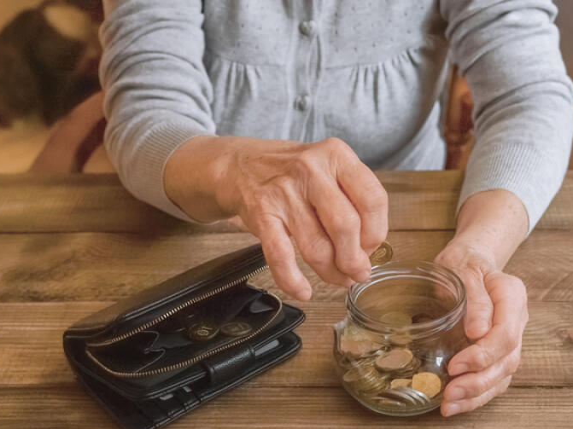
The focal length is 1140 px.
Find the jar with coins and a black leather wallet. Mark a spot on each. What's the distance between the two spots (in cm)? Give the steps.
Jar with coins: pixel (400, 336), depth ≈ 81.4 cm
Black leather wallet: pixel (181, 342), depth ≈ 84.5 cm
Gap in the image plane ≈ 16.1 cm
Depth gap = 84.5 - 81.4 = 3.1 cm
Total distance = √(gap in the image plane² + depth gap²) = √(16.1² + 3.1²) = 16.4 cm
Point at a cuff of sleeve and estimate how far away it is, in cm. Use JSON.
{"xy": [515, 176], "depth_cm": 104.6}
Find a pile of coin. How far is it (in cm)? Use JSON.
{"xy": [387, 368], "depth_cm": 81.7}
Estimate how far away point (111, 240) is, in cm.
106.1
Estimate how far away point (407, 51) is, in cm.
123.2
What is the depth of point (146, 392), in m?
0.816
